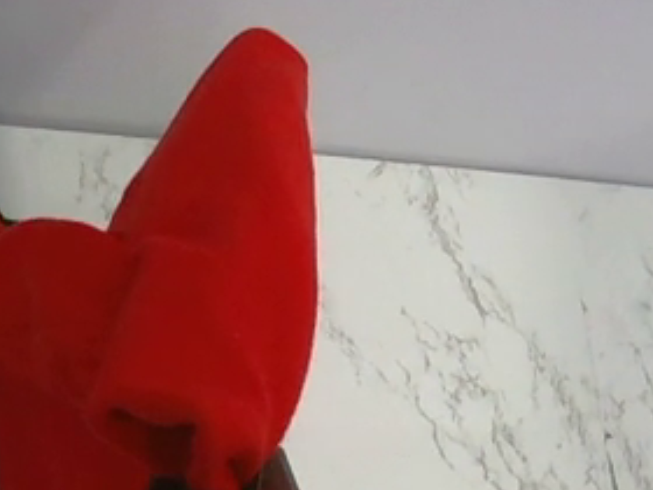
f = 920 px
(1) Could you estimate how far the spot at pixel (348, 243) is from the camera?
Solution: 55.6 cm
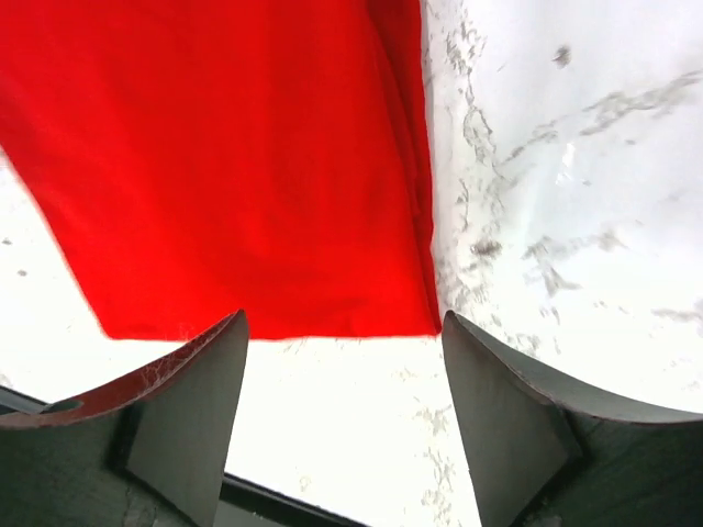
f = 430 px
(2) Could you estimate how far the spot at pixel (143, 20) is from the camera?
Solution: 19.7 cm
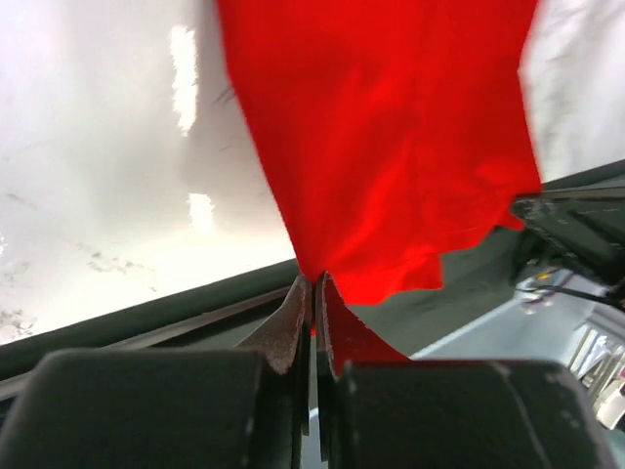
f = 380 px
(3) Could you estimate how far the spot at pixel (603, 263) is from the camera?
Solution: 23.9 cm
